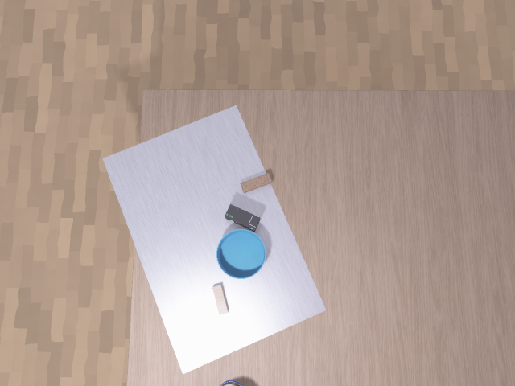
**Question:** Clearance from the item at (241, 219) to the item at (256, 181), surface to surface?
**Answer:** 45 mm.

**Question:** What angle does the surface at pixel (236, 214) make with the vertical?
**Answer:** 90°.

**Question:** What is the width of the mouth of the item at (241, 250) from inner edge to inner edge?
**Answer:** 114 mm.

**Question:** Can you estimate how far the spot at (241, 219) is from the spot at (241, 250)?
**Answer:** 88 mm.

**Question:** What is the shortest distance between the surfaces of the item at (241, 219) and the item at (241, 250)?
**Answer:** 6 mm.

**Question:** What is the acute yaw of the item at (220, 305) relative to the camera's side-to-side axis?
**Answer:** 75°.

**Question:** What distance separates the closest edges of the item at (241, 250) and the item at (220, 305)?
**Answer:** 30 mm.

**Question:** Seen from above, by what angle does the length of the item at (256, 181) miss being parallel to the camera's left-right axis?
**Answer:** 21°.

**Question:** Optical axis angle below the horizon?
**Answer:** 80°.

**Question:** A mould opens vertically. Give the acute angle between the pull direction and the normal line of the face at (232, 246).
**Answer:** 0°.

